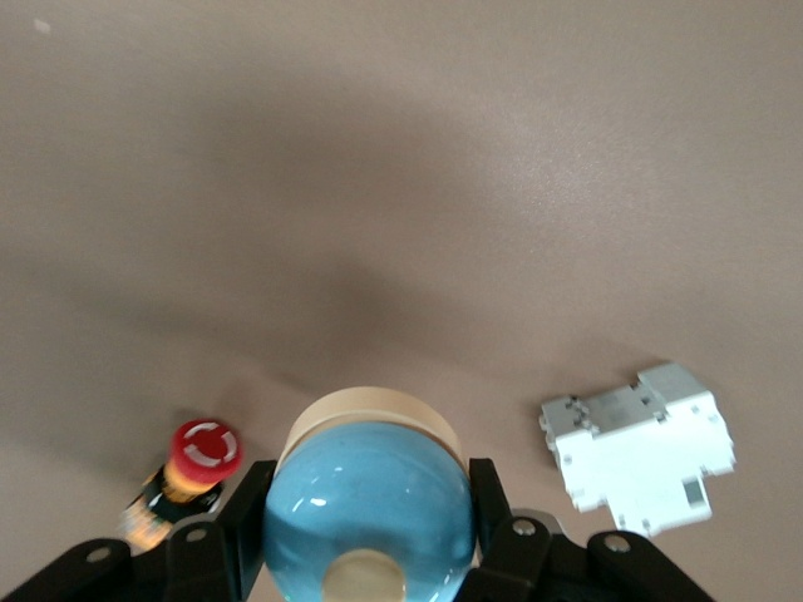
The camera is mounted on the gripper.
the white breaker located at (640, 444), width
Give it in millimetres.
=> 76 mm
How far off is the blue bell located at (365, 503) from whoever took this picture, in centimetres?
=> 11.7 cm
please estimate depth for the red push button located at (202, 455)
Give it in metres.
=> 0.254 m
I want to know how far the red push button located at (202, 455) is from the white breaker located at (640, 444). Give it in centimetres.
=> 21.7 cm
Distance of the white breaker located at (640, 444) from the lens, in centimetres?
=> 22.1 cm
